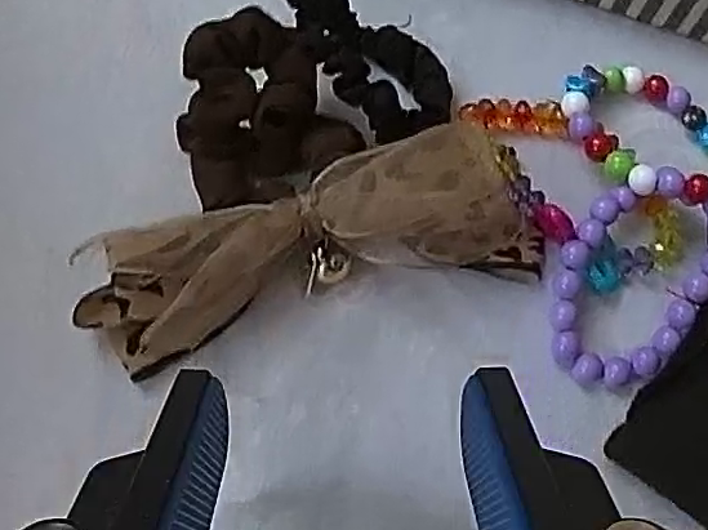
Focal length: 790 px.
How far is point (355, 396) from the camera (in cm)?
22.7
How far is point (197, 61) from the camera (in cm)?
22.4
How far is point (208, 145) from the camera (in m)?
0.24
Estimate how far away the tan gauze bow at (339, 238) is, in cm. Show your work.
Real size: about 13.0 cm
Endpoints: (73, 309), (507, 194)
Size in the image = sqrt((507 - 73)^2 + (309 - 194)^2) = 449 px
Depth = focal length * real size / size in the image = 790 * 13.0 / 449 = 22.9 cm
